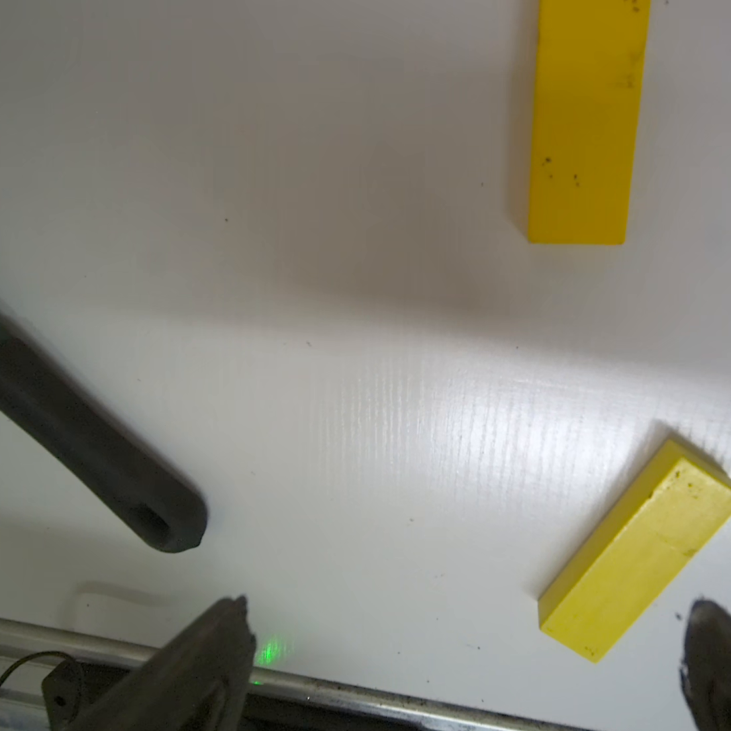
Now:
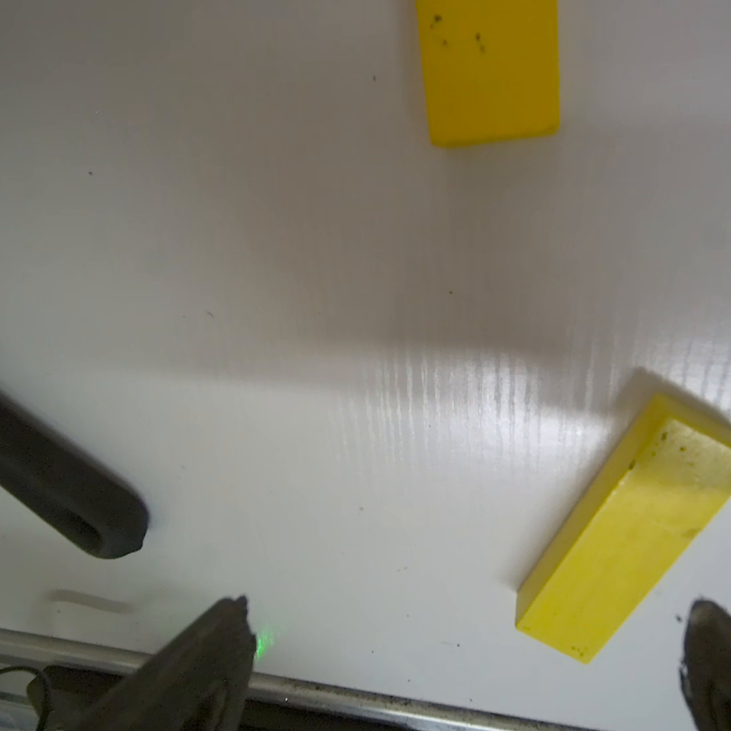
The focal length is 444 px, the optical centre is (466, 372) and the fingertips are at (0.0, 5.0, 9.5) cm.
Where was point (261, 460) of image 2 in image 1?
[326, 471]
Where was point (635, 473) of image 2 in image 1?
[652, 501]
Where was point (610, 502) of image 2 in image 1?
[630, 524]
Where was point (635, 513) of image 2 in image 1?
[648, 534]
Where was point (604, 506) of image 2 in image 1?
[625, 527]
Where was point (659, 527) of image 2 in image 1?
[666, 546]
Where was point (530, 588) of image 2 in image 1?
[551, 597]
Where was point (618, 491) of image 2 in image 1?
[638, 515]
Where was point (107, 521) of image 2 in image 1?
[178, 516]
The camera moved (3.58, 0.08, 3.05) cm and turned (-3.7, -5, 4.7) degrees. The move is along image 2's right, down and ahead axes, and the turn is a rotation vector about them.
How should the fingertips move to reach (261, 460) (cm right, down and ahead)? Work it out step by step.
Same point in image 1: (326, 471)
Lens distortion: small
Without the rotation = (326, 471) rotated by (3.7, 5, -4.7) degrees = (376, 449)
Shift in x = 376 - 261 = 115 px
Pixels from centre = 376 - 466 = -90 px
Depth = (focal length · move right - pixels from centre · move ahead) / shift = (444 · 3.58 - (-90) · 3.05) / 115 = (1589.52 - (-274.5)) / 115 = 1864.02 / 115 = 16.2 cm
Right of the camera ≈ -7.5 cm
Down from the camera ≈ 3.0 cm
From the fingertips = (right, down, depth) - fingertips = (-7.5, 3.0, 16.2) - (0.0, 5.0, 9.5) = (-7.5, -2.0, 6.7) cm
Is that point where the fingertips would close? no
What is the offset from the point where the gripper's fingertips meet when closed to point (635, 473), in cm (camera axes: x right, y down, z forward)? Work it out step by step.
Same point in image 1: (652, 501)
Lens distortion: small
Without the rotation = (652, 501) rotated by (3.7, 5, -4.7) degrees = (705, 458)
Shift in x = 705 - 635 = 70 px
Pixels from centre = 705 - 466 = 239 px
Depth = (focal length · move right - pixels from centre · move ahead) / shift = (444 · 3.58 - 239 · 3.05) / 70 = (1589.52 - 728.95) / 70 = 860.57 / 70 = 12.3 cm
Right of the camera ≈ 4.7 cm
Down from the camera ≈ 2.6 cm
From the fingertips = (right, down, depth) - fingertips = (4.7, 2.6, 12.3) - (0.0, 5.0, 9.5) = (4.7, -2.4, 2.8) cm
Is that point where the fingertips would close? no
